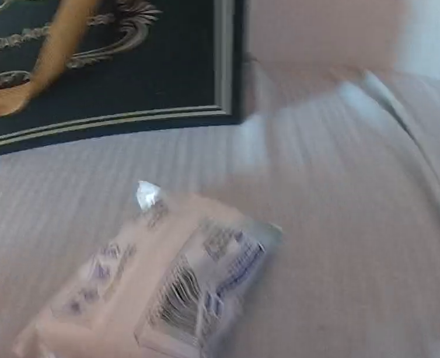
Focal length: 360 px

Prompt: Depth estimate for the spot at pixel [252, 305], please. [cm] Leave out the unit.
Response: 14.8

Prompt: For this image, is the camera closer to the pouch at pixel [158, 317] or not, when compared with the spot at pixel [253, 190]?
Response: Yes

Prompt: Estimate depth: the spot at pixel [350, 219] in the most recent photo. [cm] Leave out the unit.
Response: 18.9

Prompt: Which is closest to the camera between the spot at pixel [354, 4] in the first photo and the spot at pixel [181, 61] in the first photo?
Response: spot at pixel [181, 61] in the first photo

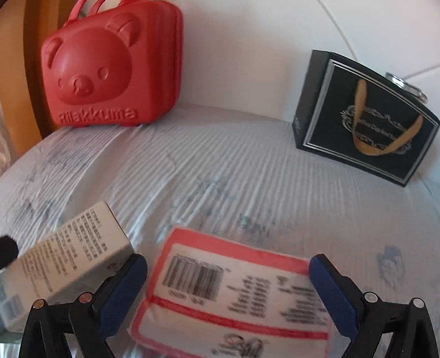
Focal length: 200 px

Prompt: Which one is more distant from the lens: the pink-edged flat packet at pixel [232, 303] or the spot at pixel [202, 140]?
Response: spot at pixel [202, 140]

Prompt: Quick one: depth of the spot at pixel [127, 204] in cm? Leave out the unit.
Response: 19.9

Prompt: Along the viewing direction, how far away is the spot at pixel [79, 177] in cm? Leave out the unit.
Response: 22.5

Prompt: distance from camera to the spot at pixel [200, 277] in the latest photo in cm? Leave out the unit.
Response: 9.7

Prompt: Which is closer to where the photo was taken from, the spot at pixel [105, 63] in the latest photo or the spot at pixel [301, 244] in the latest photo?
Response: spot at pixel [301, 244] in the latest photo

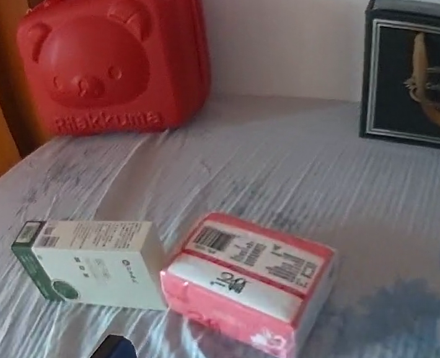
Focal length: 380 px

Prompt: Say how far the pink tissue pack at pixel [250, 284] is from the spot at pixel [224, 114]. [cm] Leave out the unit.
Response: 38.8

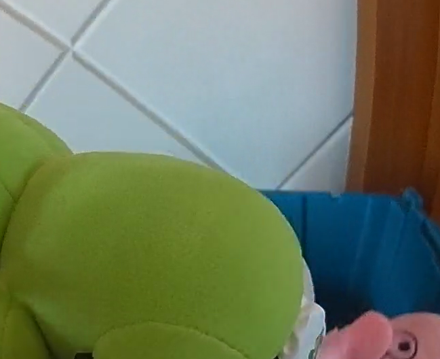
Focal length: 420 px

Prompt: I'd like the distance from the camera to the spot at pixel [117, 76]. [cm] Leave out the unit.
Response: 60.7

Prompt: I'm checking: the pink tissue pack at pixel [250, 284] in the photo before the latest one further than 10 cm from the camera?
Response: Yes

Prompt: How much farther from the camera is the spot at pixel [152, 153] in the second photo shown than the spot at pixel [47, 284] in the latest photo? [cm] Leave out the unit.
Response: 16.9

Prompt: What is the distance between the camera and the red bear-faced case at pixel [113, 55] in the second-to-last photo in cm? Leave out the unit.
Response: 48.4

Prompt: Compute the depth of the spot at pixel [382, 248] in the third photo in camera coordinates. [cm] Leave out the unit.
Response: 32.7

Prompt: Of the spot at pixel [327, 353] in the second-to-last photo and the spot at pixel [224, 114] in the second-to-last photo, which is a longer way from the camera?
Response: spot at pixel [224, 114] in the second-to-last photo

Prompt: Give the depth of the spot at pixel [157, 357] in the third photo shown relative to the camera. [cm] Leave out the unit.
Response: 27.4

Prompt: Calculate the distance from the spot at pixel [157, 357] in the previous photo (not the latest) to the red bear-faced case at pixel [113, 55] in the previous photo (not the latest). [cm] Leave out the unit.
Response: 37.9

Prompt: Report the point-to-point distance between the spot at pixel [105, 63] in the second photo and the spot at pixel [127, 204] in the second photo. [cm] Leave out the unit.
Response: 22.0

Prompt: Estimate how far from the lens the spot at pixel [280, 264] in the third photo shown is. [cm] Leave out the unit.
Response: 26.1

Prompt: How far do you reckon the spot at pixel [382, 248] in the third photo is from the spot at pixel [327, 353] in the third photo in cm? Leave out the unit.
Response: 12.4

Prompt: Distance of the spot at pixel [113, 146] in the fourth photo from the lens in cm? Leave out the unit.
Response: 64.5

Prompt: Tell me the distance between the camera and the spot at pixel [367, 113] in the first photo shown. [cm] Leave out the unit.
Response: 28.3

